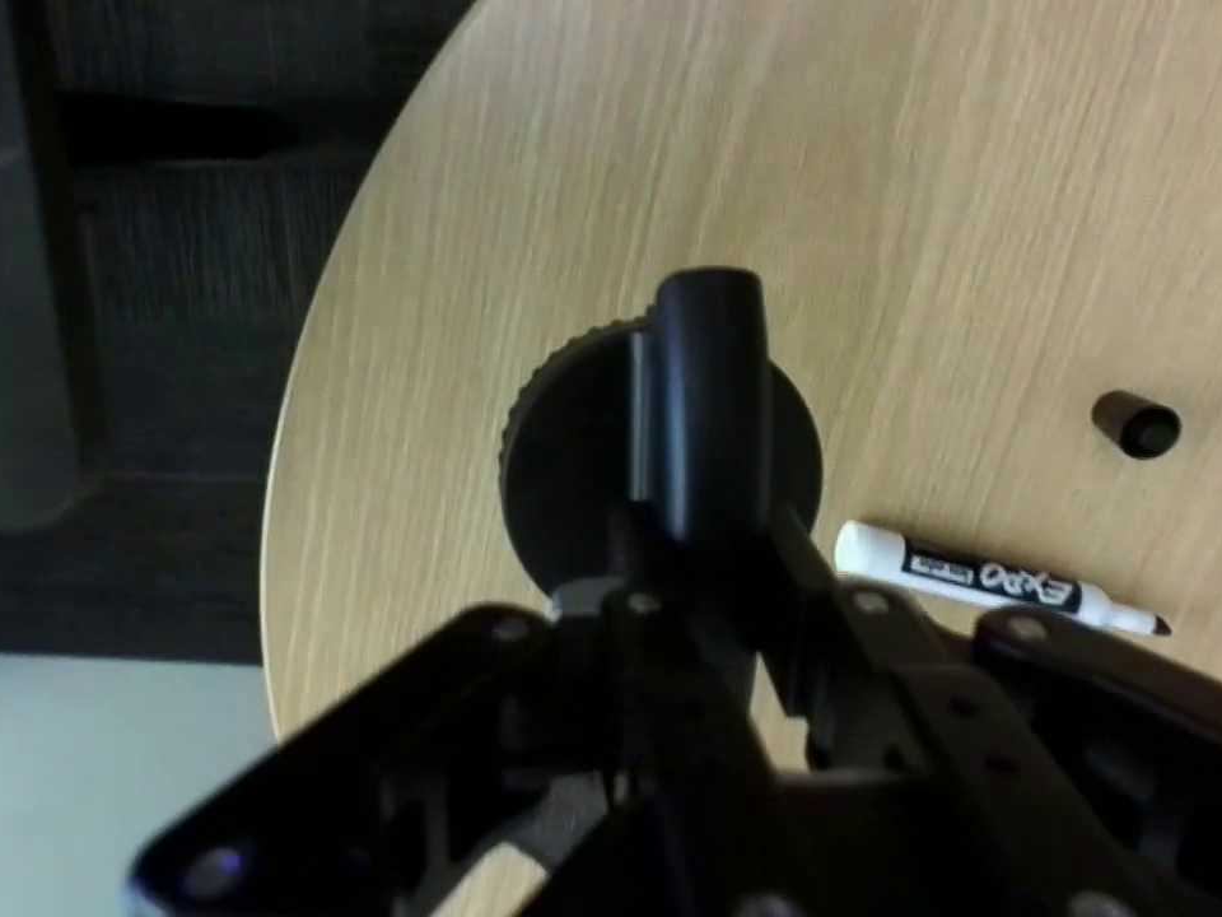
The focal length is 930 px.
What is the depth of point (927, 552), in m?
0.327
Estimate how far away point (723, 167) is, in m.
0.299
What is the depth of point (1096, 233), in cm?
29.5
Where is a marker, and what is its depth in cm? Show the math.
Position in the image: (881, 555)
Edges: (837, 544), (1170, 627)
Size in the image = √((1170 - 837)² + (627 - 544)²) = 343 px
Real size ≈ 12.3 cm
Distance from the camera = focal length × real size / size in the image = 930 × 12.3 / 343 = 33.3 cm
